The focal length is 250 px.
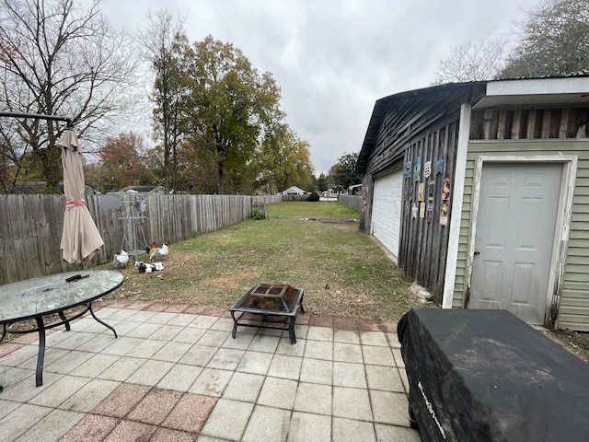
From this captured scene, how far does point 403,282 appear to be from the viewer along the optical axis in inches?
191

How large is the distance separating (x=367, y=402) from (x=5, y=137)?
1188cm

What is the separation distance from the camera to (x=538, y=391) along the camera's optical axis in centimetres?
105

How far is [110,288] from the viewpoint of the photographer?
2.63m

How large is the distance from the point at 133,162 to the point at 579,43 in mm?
34016

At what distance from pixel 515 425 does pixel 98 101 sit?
12.9 metres

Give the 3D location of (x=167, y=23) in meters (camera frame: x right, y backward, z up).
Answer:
(-5.84, -11.40, 9.12)

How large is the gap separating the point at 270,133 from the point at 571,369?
2305cm

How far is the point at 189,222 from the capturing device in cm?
942

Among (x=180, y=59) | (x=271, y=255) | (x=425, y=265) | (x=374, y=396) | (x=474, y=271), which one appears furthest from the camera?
(x=180, y=59)

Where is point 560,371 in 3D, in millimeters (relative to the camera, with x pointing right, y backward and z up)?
(1269, -1180, -719)

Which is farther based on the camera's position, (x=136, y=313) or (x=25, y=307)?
(x=136, y=313)

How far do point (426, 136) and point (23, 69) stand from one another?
39.5ft

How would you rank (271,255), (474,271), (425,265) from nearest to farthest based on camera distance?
(474,271) < (425,265) < (271,255)

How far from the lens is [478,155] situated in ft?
10.7

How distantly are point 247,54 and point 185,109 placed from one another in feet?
32.6

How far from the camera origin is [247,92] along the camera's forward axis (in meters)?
19.6

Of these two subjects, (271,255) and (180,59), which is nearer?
(271,255)

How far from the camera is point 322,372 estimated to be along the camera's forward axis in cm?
236

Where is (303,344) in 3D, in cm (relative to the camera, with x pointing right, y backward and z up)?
(10, -279, -140)

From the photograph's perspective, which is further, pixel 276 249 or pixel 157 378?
pixel 276 249

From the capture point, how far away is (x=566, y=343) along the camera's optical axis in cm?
299

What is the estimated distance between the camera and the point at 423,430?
1.47 m
